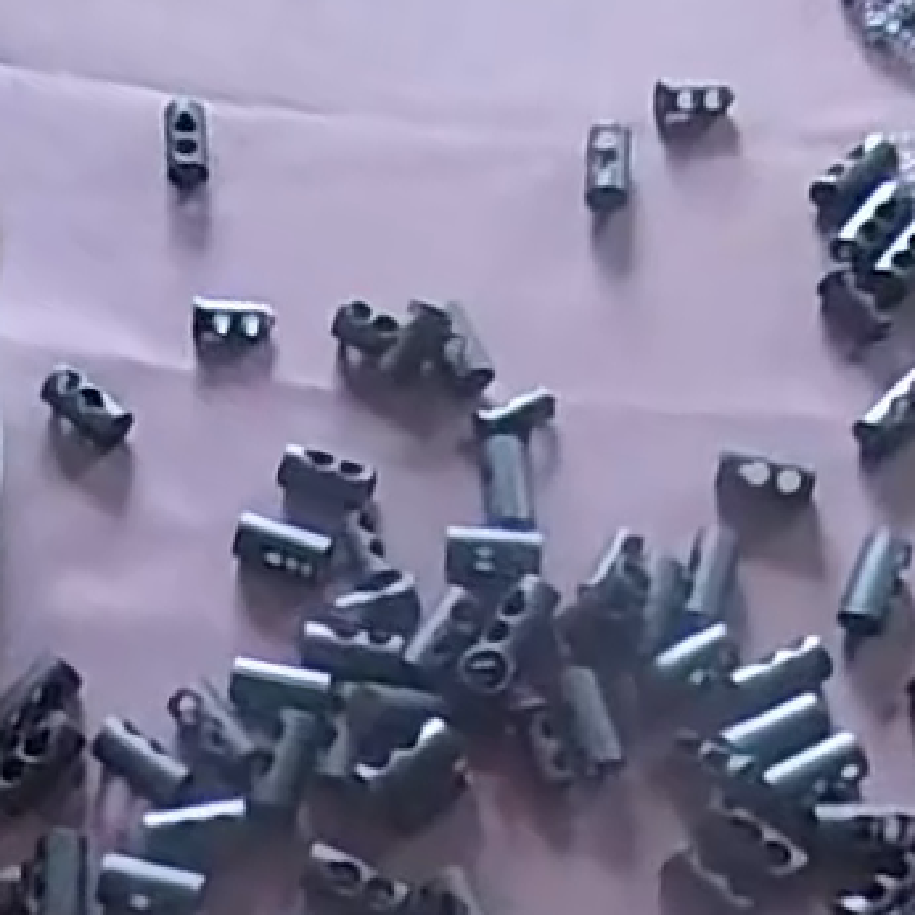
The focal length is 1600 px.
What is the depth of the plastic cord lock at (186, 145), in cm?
34.5
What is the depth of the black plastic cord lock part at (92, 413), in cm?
31.6
